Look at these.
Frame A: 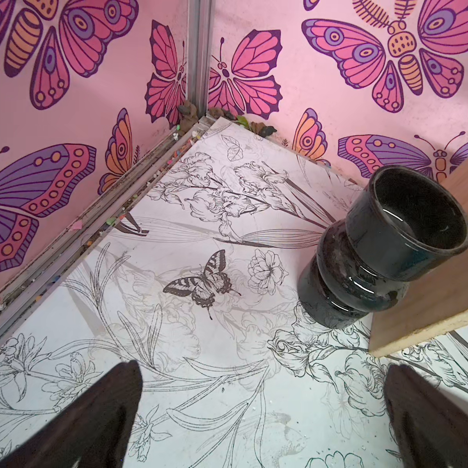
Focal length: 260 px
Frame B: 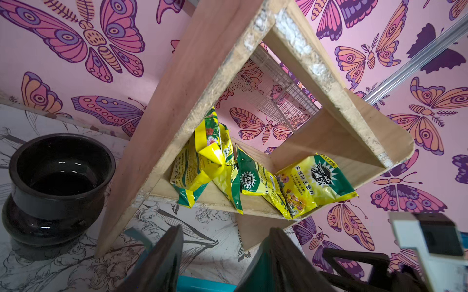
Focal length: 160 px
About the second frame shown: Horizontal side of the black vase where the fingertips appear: right
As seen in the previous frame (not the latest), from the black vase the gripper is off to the left.
